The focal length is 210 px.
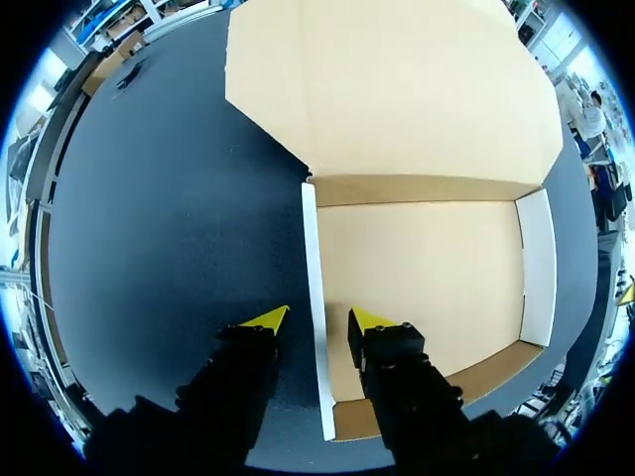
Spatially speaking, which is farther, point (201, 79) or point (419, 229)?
point (201, 79)

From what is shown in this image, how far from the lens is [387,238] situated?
0.123 metres

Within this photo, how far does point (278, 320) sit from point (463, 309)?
126mm

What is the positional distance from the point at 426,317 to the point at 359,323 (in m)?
0.061

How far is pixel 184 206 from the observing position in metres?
0.128

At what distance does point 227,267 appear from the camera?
0.403ft

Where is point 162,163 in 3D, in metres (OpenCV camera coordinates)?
(-0.133, -0.059, 0.134)

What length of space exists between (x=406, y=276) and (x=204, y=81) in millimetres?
249

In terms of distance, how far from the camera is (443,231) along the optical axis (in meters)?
0.122

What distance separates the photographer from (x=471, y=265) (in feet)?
0.397

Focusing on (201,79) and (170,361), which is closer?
(170,361)

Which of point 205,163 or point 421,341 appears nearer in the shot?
point 421,341

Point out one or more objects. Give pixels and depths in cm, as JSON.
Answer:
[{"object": "brown cardboard box", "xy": [418, 268], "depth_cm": 12.1}]

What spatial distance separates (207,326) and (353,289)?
0.101 m

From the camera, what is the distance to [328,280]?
0.398 ft

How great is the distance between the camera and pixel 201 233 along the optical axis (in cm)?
12.6

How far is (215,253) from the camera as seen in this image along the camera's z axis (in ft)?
0.407

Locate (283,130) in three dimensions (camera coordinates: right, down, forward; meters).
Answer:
(-0.016, -0.046, 0.085)
